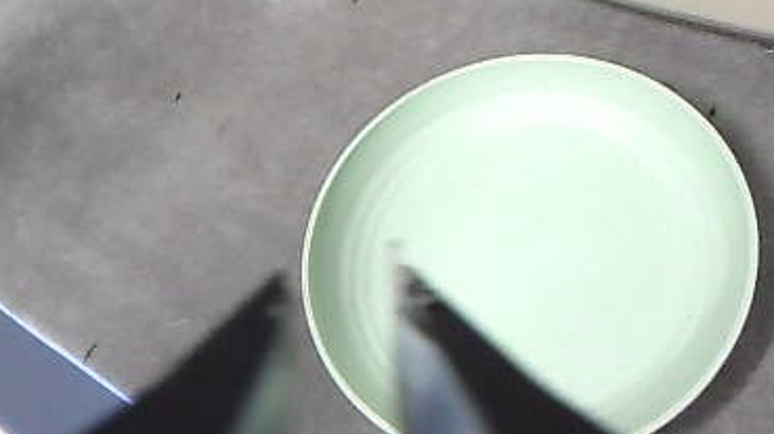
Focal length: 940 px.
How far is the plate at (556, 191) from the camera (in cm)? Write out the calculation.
True span: about 19.7 cm
Edge pixels: (305, 243), (758, 251)
Span in pixels = sqrt((758 - 305)^2 + (251 - 243)^2) = 453 px
Distance = focal length * true span / span in pixels = 940 * 19.7 / 453 = 40.9 cm
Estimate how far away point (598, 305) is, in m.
0.412
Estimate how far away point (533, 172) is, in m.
0.455
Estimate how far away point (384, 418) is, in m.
0.397
